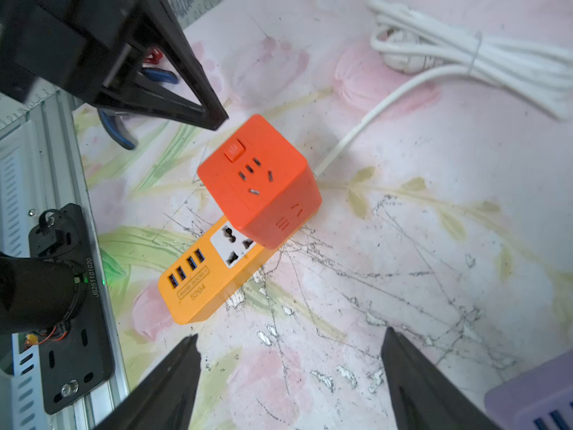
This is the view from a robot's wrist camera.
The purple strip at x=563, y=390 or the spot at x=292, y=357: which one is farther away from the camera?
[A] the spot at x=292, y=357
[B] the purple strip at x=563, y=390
[A]

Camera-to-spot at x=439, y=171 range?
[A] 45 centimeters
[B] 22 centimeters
[B]

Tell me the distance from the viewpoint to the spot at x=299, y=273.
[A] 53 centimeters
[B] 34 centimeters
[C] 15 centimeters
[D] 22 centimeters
[D]

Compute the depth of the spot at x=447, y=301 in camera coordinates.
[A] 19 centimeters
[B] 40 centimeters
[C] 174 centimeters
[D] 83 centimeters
[A]

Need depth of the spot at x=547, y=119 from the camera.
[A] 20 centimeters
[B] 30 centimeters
[A]

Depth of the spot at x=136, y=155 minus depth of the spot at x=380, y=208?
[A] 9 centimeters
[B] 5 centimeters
[A]

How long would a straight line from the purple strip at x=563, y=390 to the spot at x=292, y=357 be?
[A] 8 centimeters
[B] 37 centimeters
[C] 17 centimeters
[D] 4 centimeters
[C]

